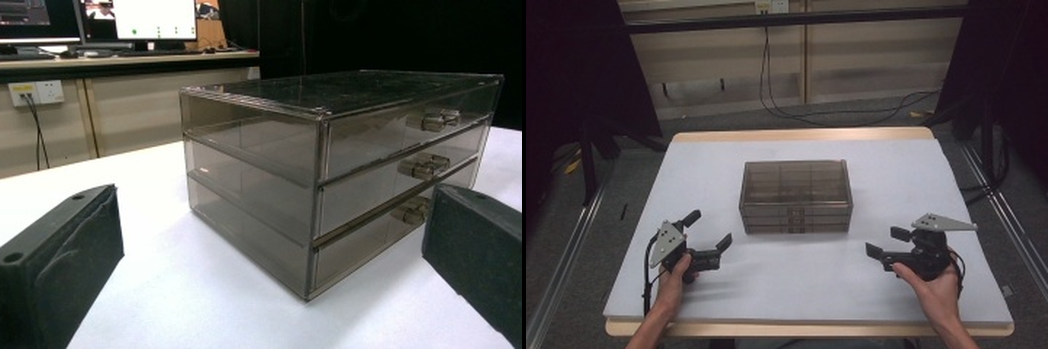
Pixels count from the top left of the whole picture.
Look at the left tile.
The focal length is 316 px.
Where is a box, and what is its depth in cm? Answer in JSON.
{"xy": [338, 145], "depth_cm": 15.2}
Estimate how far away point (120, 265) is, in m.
0.210
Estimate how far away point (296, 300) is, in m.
0.180
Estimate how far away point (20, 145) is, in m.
1.025
